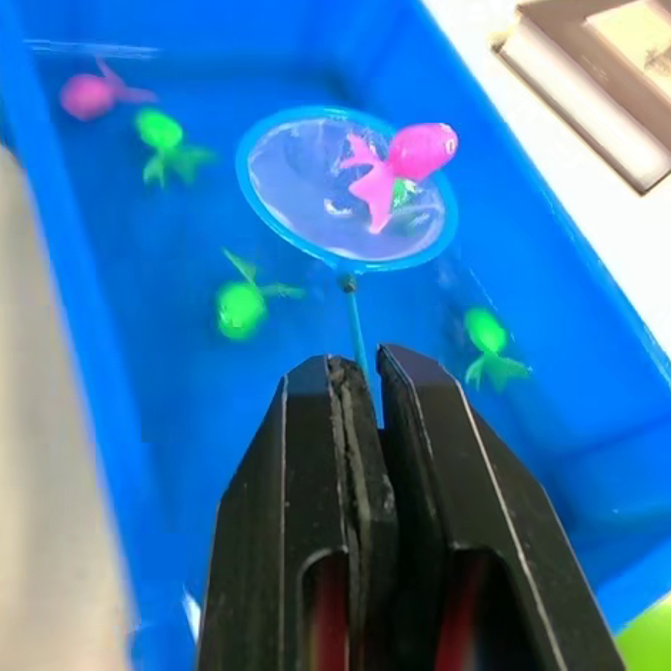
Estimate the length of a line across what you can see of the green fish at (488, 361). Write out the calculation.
Physical size ≈ 3.2 cm
Opposite edges: (464, 323), (503, 384)
Size in the image = √((503 − 464)² + (384 − 323)²) = 72 px
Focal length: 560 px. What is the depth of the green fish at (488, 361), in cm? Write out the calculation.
Distance = focal length × physical size ÷ size in the image = 560 × 3.2 ÷ 72 = 24.9 cm
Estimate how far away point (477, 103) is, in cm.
24.0
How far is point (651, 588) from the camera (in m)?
0.158
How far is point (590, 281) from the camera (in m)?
0.216
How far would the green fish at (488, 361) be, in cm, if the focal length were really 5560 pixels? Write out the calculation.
Distance = focal length × physical size ÷ size in the image = 5560 × 3.2 ÷ 72 = 247.1 cm
